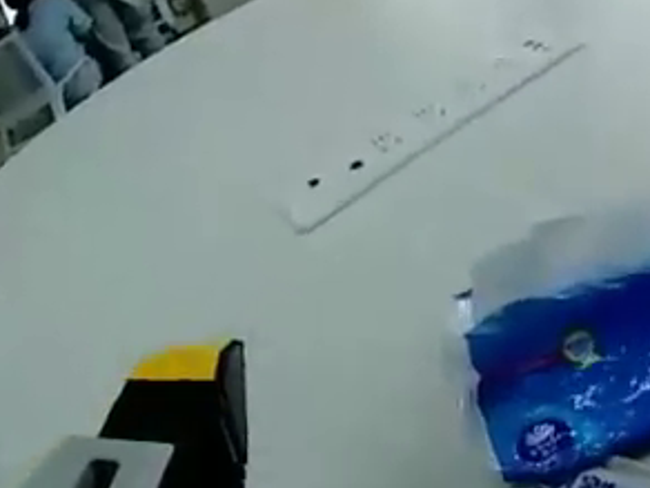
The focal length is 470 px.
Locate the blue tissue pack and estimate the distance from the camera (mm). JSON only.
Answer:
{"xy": [622, 362], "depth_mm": 158}

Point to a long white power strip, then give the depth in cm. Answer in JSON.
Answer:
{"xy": [432, 128], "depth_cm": 33.2}

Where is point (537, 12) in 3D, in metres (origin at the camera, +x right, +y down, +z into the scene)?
(0.208, -0.236, 0.402)

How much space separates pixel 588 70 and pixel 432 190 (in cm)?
17.2

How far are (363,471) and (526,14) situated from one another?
438mm

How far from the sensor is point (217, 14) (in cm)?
266.3

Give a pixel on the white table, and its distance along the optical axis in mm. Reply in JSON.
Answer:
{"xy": [183, 199], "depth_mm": 392}

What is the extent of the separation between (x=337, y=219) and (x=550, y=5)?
1.097 feet

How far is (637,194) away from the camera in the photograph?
0.222m

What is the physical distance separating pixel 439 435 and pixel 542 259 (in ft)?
0.299

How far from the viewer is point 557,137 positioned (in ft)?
0.909

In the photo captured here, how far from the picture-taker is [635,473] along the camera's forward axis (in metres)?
0.132

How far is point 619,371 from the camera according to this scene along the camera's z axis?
0.156m

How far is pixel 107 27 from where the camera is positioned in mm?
2023

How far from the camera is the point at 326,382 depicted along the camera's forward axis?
233 millimetres

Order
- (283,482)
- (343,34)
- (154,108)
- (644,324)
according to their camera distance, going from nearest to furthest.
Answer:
1. (644,324)
2. (283,482)
3. (343,34)
4. (154,108)

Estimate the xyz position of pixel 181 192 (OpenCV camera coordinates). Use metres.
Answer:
(-0.128, -0.038, 0.400)

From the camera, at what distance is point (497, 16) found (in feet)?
1.387

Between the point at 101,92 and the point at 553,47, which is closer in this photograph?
the point at 553,47

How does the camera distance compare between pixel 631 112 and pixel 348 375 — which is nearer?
pixel 348 375
